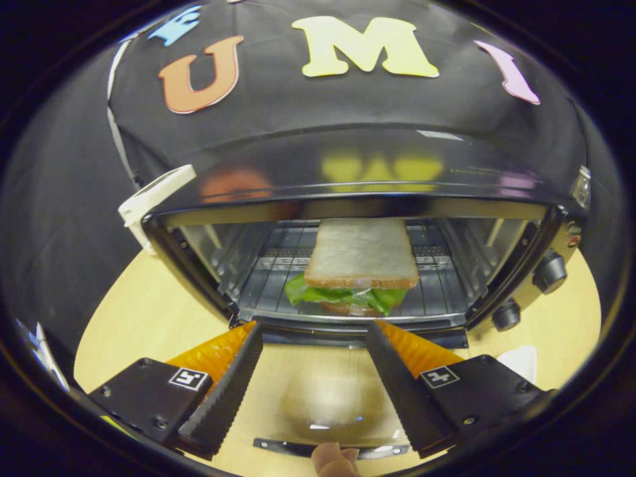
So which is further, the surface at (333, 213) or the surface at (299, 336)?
The surface at (299, 336)
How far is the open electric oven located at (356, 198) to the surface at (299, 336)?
Around 0.185 metres
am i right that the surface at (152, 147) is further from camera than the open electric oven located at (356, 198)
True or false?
True
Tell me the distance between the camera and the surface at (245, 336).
Around 0.118 metres
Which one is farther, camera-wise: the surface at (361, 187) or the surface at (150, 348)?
The surface at (150, 348)
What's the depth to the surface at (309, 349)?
Around 0.220 metres
